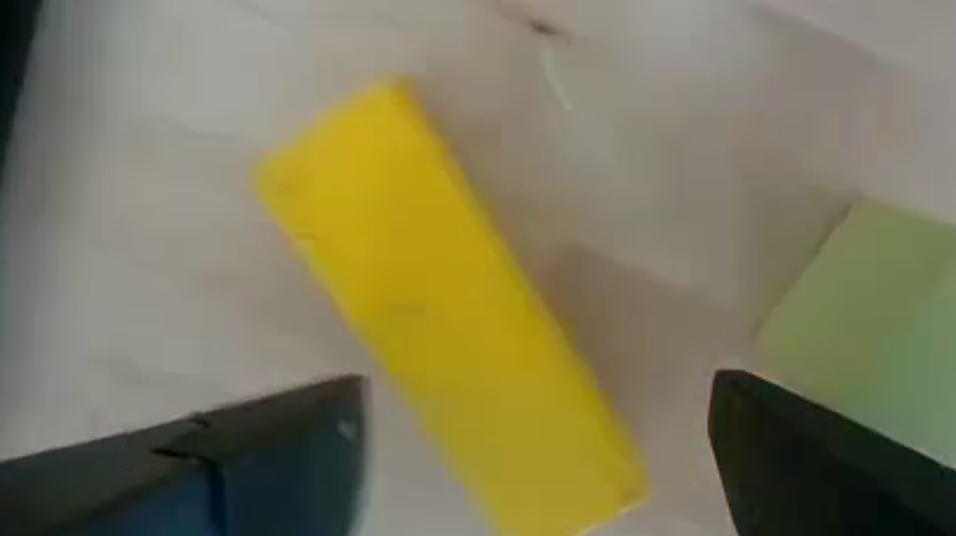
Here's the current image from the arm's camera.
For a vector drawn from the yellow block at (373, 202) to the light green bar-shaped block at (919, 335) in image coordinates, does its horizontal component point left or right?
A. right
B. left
A
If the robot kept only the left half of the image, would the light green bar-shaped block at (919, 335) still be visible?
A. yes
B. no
B
